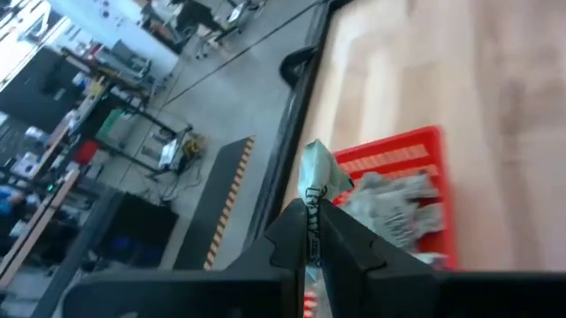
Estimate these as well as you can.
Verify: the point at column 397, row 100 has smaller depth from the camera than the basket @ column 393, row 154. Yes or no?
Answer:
no
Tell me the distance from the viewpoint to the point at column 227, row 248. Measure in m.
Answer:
1.842 meters
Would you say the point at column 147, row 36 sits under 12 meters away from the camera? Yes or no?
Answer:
yes
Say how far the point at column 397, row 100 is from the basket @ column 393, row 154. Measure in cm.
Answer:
11.0 centimeters
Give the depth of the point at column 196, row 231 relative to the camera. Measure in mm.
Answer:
2124 millimeters
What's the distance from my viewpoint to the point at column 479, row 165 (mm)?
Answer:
225 millimeters
